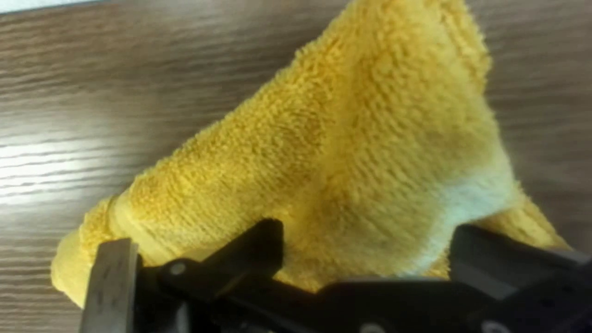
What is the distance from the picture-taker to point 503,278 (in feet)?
0.357
